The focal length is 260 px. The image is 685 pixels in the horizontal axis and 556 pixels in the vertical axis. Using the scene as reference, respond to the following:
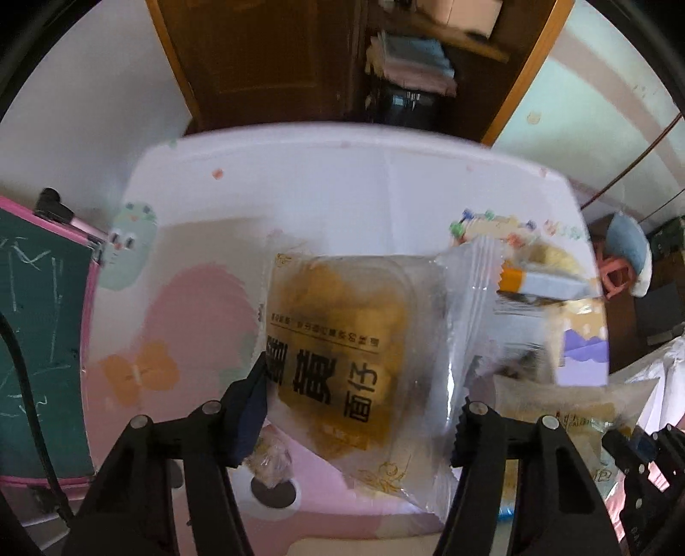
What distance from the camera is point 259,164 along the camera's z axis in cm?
24.0

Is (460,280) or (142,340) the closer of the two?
(460,280)

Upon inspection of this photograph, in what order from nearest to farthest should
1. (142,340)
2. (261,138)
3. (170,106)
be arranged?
1. (142,340)
2. (261,138)
3. (170,106)

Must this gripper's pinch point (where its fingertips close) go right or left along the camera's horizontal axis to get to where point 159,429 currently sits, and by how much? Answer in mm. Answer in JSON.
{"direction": "left", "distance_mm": 61}

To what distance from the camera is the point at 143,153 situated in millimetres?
249

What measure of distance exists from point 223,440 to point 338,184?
227mm

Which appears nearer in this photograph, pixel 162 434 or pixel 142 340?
pixel 162 434

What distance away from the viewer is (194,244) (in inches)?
8.49

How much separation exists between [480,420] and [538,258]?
211 millimetres

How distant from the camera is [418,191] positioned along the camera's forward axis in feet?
0.78

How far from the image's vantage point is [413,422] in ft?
0.24

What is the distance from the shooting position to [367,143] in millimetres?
252

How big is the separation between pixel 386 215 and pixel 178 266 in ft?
0.64

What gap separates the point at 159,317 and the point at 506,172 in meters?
0.41

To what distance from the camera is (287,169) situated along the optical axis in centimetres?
23.9

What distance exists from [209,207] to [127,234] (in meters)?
0.11

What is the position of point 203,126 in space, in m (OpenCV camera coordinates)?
(-0.766, -0.911, 1.110)

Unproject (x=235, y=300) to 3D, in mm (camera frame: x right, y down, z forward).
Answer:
(-86, 9, 204)

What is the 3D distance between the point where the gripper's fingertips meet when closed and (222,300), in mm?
125

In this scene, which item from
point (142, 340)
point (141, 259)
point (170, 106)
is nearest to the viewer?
point (142, 340)

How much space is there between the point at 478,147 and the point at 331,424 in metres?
0.34

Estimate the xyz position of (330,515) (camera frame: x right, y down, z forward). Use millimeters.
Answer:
(-9, 186, 158)

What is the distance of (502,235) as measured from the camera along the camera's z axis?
22.9 centimetres

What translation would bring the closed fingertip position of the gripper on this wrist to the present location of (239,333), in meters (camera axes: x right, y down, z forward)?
(-0.080, 0.000, 0.066)

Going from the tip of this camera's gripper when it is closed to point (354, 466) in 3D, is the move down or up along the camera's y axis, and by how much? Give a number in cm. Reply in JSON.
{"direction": "down", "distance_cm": 2.9}

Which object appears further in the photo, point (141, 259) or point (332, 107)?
point (332, 107)

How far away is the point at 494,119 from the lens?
19.57 inches
